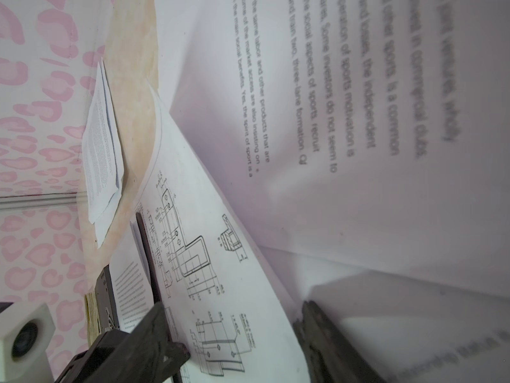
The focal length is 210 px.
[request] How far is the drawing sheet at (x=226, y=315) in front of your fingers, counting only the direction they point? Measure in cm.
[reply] 2.9 centimetres
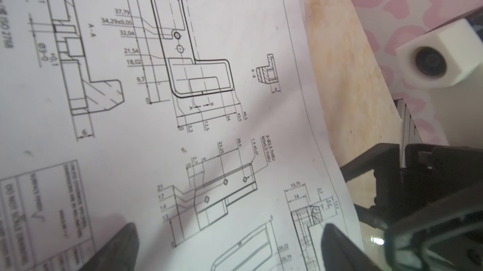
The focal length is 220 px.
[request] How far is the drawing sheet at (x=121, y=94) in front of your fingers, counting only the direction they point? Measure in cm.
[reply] 3.4 centimetres
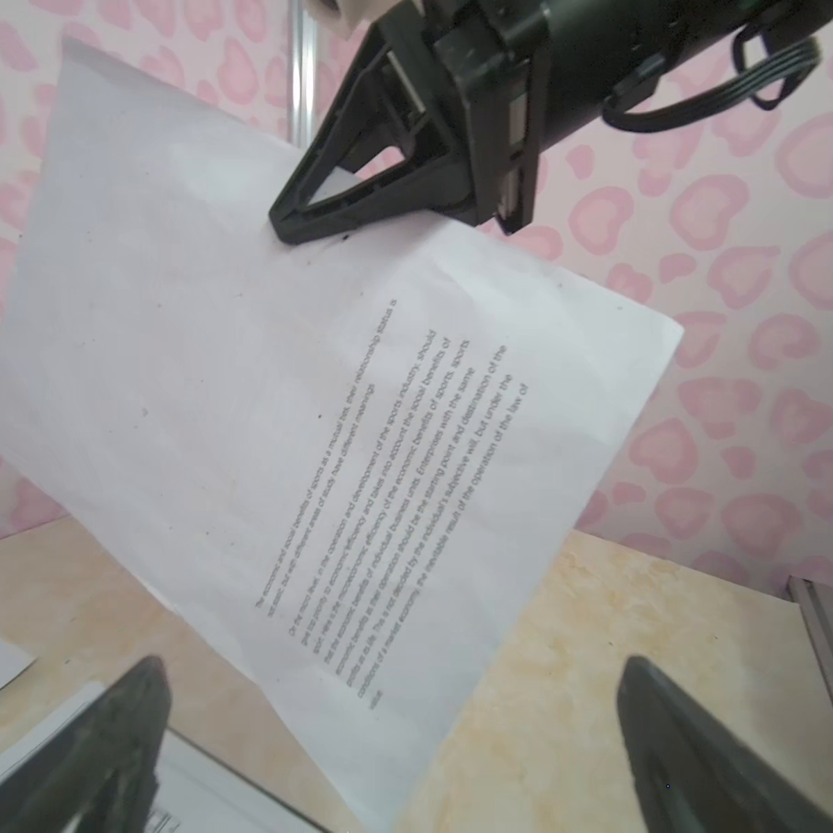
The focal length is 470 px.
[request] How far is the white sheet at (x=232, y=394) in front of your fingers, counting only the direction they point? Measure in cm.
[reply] 12.4 centimetres
